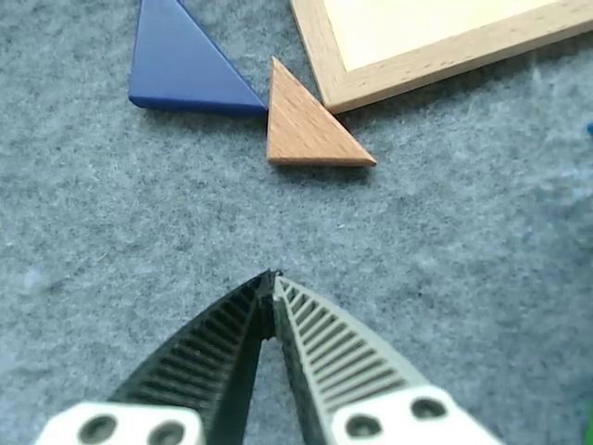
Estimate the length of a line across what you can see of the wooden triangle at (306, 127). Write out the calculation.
Actual size ~ 2.3 cm
Endpoints: (272, 162), (326, 108)
Size in the image = sqrt((326 - 272)**2 + (162 - 108)**2) = 76 px
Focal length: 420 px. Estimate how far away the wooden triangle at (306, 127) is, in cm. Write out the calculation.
Distance = focal length * actual size / size in the image = 420 * 2.3 / 76 = 12.7 cm
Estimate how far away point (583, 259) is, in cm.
12.5
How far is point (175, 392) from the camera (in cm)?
8.4
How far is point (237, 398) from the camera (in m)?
0.09
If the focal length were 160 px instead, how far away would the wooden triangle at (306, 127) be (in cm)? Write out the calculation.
Distance = focal length * actual size / size in the image = 160 * 2.3 / 76 = 4.8 cm
